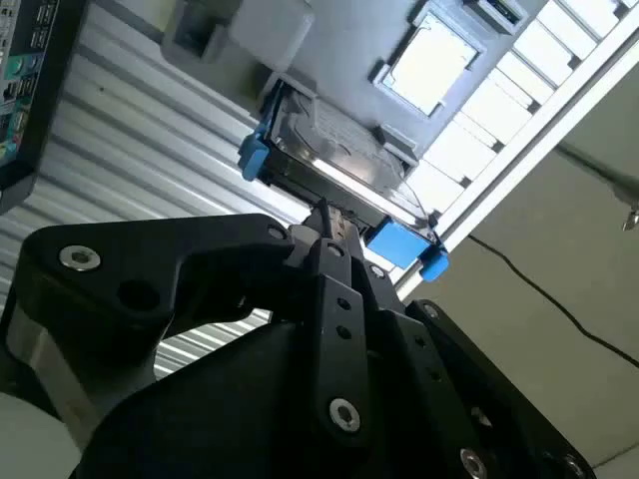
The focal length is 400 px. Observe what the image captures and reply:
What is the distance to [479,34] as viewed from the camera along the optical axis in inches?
10.99

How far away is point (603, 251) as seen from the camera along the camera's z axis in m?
1.302

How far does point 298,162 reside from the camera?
0.179m

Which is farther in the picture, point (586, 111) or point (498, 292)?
point (498, 292)

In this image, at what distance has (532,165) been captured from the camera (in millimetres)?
344

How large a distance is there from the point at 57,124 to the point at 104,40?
0.083 m

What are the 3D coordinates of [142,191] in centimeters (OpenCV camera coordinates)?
(-15.7, -4.1, 35.2)

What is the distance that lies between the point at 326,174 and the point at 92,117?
0.240 meters

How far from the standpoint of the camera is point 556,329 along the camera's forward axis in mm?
1496

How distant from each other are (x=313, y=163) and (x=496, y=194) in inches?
9.51

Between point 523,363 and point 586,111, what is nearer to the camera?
point 586,111

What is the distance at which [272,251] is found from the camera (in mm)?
105

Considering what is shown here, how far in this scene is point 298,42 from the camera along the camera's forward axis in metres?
0.284

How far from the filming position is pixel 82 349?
6.8cm

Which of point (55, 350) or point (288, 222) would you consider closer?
point (55, 350)

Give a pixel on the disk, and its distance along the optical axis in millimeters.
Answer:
(339, 160), 197 millimeters

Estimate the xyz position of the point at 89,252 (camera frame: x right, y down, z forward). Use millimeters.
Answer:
(-43, 3, 74)

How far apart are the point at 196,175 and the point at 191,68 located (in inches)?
3.50
